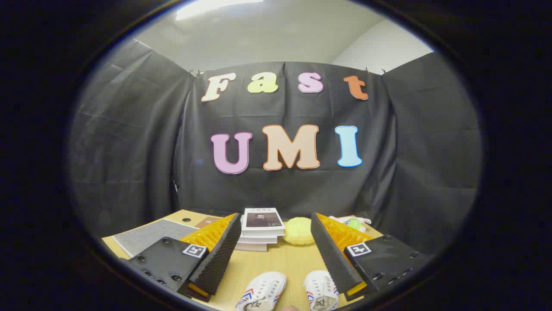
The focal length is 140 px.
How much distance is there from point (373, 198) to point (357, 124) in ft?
2.054

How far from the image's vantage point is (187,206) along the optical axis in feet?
2.966

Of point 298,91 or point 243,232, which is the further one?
point 298,91

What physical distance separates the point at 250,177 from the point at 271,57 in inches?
58.08

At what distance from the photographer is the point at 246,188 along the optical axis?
920 mm

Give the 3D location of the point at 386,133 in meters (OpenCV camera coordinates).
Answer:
(0.835, -0.246, 0.859)

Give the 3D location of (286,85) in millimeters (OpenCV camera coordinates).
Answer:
(50, -658, 938)

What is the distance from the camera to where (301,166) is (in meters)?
0.893

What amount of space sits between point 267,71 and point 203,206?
1349mm

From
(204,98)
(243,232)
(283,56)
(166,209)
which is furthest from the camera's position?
(283,56)

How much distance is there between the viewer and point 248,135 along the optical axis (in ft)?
3.093

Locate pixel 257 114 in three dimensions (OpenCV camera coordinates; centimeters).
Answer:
(-16.2, -37.8, 94.8)

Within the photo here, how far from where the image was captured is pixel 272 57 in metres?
1.162

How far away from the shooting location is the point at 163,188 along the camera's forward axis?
0.774 metres

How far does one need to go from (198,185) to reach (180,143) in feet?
1.389

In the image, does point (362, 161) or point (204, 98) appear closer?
point (362, 161)

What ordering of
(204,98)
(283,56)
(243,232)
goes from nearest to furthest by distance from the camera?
(243,232) < (204,98) < (283,56)

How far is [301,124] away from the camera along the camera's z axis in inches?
36.01

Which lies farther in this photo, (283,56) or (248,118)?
(283,56)

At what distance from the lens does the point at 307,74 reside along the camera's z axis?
934 millimetres

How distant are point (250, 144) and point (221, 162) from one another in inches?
10.33

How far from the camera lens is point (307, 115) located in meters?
0.915

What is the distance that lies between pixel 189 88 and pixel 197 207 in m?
1.242
